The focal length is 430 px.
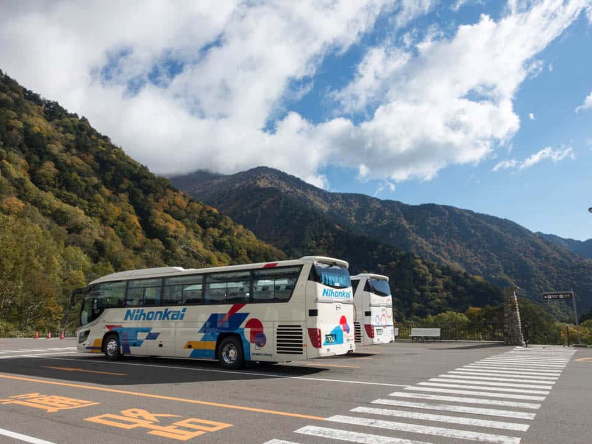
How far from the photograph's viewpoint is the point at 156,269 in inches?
605

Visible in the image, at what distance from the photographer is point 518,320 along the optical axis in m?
25.0

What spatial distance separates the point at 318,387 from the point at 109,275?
1099cm

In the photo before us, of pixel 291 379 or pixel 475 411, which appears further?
pixel 291 379

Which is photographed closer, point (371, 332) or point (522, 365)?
point (522, 365)

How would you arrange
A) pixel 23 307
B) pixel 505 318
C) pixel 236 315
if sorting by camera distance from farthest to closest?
1. pixel 23 307
2. pixel 505 318
3. pixel 236 315

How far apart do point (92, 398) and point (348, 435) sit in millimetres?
5286

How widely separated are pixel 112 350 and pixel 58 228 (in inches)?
2797

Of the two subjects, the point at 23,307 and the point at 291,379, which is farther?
the point at 23,307

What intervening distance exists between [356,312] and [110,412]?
12944 millimetres

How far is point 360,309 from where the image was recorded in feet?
61.0

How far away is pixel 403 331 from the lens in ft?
103

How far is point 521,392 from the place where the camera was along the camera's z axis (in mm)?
8897

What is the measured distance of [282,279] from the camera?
1226cm

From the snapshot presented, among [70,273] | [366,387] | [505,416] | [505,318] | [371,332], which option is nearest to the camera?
[505,416]

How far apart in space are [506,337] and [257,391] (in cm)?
2153

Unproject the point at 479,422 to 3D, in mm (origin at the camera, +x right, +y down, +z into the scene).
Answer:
(2675, 2933, 6272)

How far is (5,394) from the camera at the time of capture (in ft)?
27.8

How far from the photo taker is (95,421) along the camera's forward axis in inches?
248

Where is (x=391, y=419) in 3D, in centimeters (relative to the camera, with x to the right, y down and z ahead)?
(144, 296, 643)

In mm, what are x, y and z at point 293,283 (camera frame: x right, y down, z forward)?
(-80, 1736, 12038)

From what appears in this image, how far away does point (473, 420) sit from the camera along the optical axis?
21.1 feet

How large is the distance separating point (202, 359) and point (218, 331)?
2015mm
